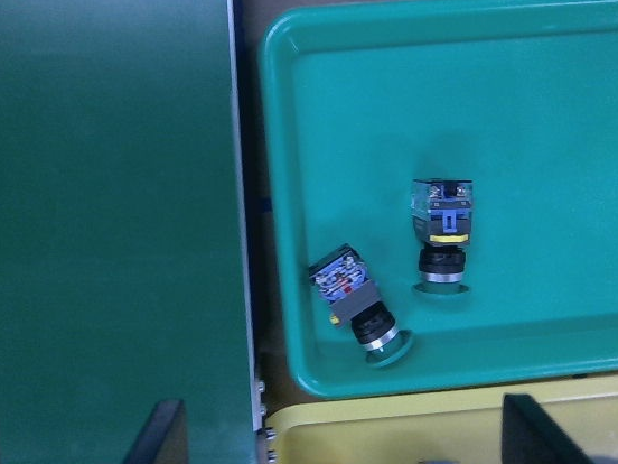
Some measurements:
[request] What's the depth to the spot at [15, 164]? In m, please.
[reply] 0.272 m
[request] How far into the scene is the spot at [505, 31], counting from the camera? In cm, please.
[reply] 33.8 cm
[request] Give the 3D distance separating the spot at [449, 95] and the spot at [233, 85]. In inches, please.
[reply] 6.1 in
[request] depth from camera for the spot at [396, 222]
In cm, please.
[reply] 36.1 cm
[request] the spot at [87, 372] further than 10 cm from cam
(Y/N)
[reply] Y
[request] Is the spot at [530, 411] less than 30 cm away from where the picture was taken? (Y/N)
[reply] Y
